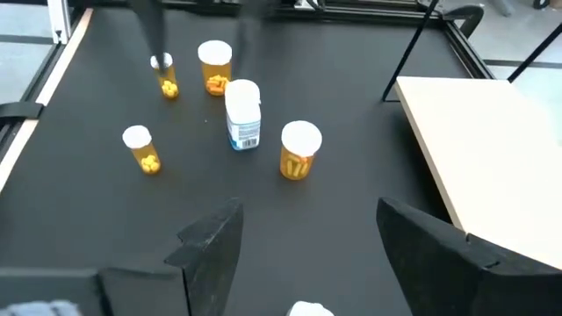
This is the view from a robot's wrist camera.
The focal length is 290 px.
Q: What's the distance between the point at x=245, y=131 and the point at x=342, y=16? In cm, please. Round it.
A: 39
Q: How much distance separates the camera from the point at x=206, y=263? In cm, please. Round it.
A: 7
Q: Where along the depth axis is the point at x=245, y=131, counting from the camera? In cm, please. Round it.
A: 35
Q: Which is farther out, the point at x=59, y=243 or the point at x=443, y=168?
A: point at x=443, y=168
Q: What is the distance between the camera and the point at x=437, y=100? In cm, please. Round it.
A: 41
